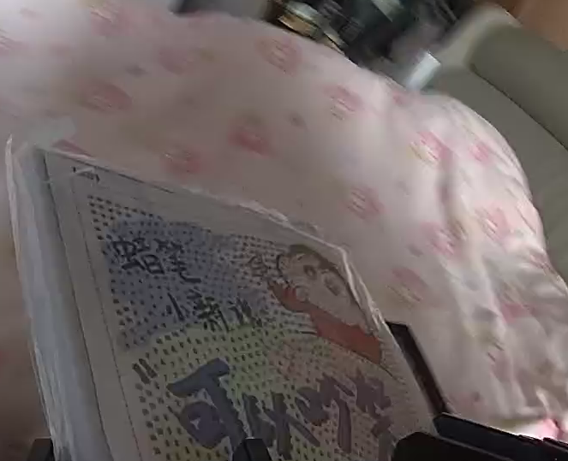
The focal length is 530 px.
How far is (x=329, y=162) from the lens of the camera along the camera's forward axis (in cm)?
89.5

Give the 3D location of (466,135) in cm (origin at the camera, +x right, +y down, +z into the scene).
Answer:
(38.4, -20.3, 103.7)

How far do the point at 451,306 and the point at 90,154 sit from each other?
1.777 ft

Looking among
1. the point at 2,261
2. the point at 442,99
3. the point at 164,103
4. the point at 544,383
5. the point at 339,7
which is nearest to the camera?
the point at 2,261

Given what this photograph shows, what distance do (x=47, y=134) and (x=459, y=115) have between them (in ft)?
2.73

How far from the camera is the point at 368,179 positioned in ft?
3.02

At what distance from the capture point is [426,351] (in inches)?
26.33

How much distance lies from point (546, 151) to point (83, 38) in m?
1.02

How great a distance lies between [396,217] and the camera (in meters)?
0.88

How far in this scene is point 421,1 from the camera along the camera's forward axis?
212.7cm

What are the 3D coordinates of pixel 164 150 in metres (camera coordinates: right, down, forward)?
(-0.155, -0.108, 0.682)

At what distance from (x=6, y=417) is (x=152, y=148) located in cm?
45.4

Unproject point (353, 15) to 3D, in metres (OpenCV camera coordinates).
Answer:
(0.338, -0.917, 2.123)

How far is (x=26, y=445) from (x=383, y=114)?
893 mm

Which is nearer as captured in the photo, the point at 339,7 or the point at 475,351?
the point at 475,351

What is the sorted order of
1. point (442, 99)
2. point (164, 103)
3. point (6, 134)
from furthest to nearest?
point (442, 99) > point (164, 103) > point (6, 134)

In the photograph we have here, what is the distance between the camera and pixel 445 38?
1496 millimetres

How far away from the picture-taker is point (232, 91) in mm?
845

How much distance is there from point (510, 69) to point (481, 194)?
60.4 cm

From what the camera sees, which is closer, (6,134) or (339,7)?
(6,134)

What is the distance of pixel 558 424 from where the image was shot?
23.47 inches

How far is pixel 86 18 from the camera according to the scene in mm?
766
